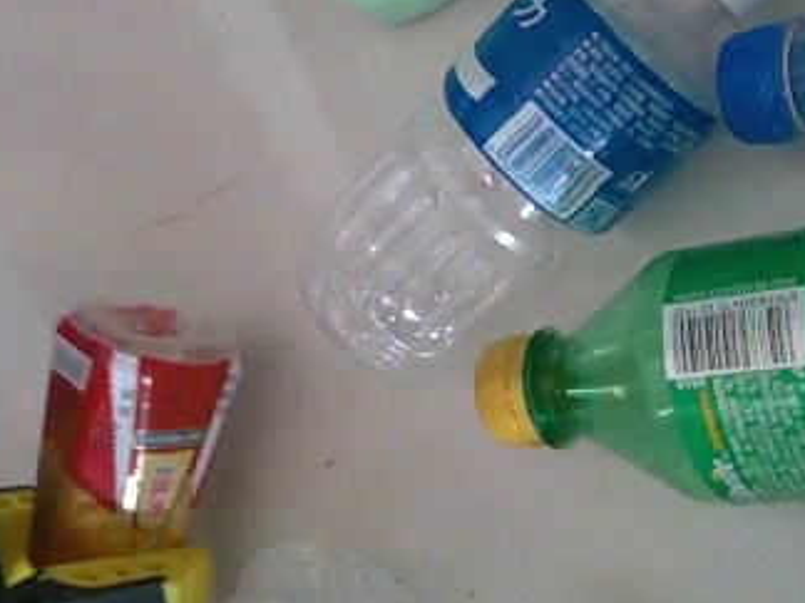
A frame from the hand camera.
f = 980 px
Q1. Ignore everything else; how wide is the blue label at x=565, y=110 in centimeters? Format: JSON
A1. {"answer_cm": 5.8}

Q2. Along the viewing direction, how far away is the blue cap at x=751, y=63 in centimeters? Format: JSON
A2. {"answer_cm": 23.5}

